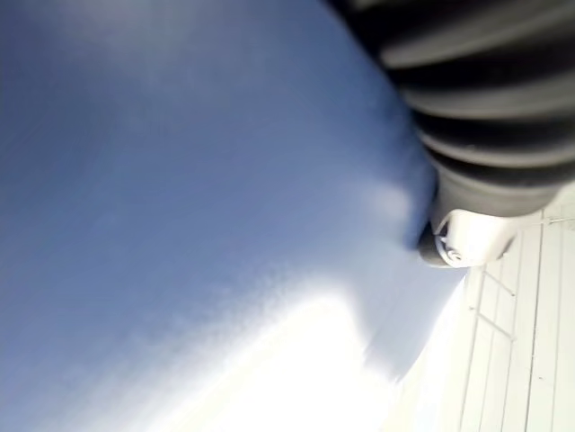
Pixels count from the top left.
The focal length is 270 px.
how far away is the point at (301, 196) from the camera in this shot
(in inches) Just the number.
2.7

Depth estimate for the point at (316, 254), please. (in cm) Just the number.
8.9

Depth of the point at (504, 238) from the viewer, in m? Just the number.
0.102

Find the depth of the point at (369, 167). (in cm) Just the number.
8.1

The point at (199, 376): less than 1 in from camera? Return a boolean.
false

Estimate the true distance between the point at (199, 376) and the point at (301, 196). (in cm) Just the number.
5.4

